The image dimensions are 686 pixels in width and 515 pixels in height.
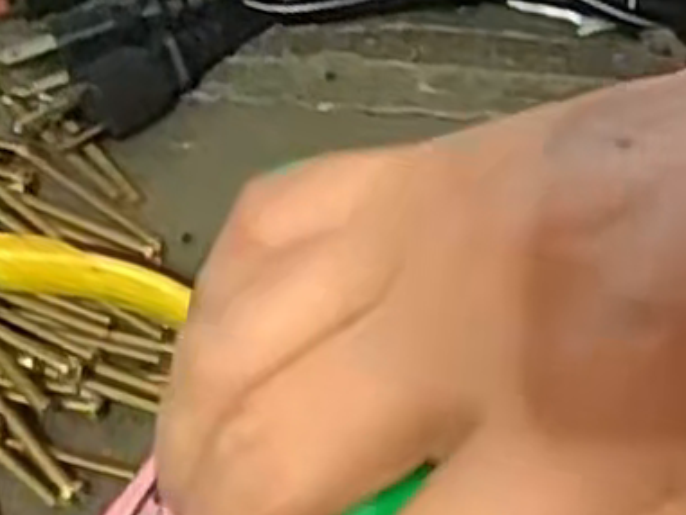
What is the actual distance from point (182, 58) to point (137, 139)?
0.105 feet

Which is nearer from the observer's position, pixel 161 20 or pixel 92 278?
pixel 92 278

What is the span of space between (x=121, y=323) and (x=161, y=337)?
0.011m

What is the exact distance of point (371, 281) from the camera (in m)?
0.180

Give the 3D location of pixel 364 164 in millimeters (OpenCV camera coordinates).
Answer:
(3, -14, 197)

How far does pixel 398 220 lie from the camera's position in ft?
0.609

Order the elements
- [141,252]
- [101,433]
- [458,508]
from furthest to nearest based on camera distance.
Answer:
[141,252] > [101,433] > [458,508]

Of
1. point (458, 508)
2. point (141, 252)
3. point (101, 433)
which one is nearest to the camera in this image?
point (458, 508)

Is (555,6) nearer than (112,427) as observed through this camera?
No

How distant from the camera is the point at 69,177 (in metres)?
0.371

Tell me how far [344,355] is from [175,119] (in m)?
0.226

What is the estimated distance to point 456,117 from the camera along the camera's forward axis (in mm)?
386

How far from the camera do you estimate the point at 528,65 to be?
0.403m

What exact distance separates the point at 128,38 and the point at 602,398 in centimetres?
25.9

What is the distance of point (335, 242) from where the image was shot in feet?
0.618

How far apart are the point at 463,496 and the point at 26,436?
0.158 metres

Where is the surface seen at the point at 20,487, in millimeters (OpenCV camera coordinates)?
(-73, 52, 294)

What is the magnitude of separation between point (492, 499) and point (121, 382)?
0.167 meters

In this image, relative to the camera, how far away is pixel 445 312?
172 mm

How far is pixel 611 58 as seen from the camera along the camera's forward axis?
0.406 m

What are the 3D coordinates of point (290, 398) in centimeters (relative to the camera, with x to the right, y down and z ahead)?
(-0.7, 1.9, 17.6)

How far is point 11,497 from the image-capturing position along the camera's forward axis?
293 millimetres

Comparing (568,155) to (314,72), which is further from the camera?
(314,72)
